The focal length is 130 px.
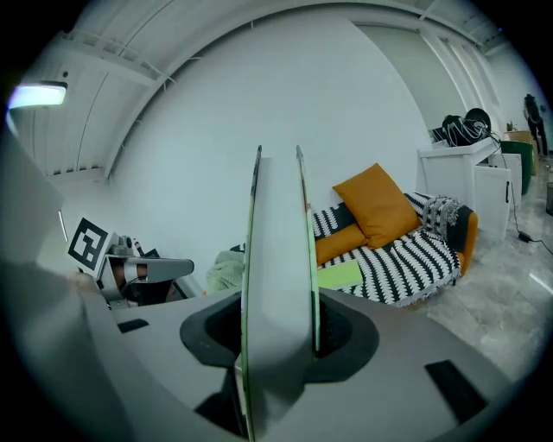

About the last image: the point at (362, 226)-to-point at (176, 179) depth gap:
35.0 centimetres
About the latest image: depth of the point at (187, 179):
109.2 centimetres
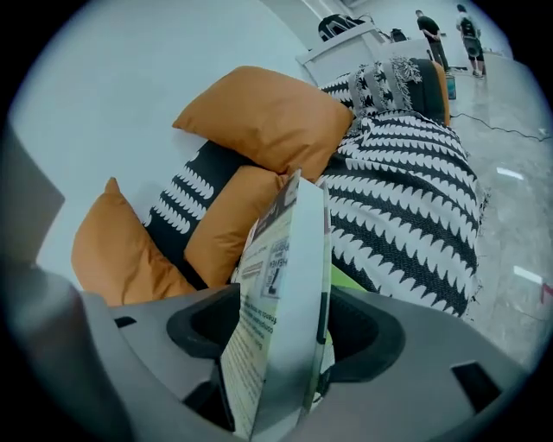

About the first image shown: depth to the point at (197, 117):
89.9 centimetres
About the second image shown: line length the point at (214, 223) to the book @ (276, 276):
28.5 centimetres
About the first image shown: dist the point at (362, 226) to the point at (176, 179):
170.3 centimetres
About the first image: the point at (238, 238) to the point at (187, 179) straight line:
77.8 centimetres
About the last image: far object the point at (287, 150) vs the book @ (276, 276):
the point at (287, 150)
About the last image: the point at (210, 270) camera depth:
28.4 centimetres
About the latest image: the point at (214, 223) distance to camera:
30.6 centimetres
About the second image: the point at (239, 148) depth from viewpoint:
33.4 centimetres
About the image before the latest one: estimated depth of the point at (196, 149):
99.0 centimetres
